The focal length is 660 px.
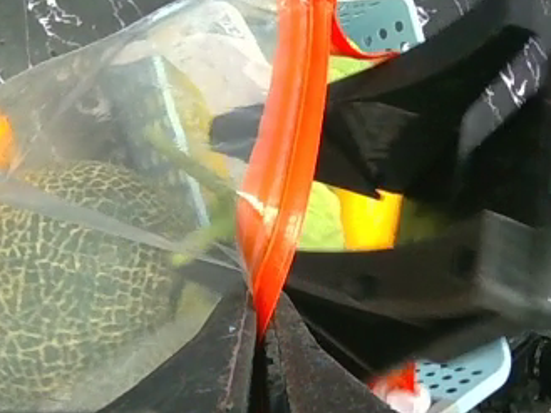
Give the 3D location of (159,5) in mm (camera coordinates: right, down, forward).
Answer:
(-78, -136, 443)

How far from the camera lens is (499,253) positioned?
0.476ft

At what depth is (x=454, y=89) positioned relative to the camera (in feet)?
0.647

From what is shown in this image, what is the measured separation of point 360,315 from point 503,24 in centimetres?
9.1

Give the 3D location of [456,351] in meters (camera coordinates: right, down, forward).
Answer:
(0.047, 0.038, 0.171)

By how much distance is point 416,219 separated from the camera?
232 millimetres

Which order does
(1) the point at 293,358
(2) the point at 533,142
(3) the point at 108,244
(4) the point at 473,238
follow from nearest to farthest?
(1) the point at 293,358 → (4) the point at 473,238 → (2) the point at 533,142 → (3) the point at 108,244

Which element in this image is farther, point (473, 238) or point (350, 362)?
point (350, 362)

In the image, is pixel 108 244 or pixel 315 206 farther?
pixel 315 206

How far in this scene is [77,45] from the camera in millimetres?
408

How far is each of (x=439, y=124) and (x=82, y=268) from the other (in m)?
0.137

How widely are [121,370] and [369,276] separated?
10.9 centimetres

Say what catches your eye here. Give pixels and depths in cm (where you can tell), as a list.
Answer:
- red zipper strip (283, 126)
- melon (37, 293): 24.4 cm

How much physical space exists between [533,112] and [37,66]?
0.274 metres

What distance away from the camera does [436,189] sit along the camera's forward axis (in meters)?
0.222

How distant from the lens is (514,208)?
6.59 inches

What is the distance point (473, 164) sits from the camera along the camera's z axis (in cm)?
20.3

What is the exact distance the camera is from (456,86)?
19.6 centimetres
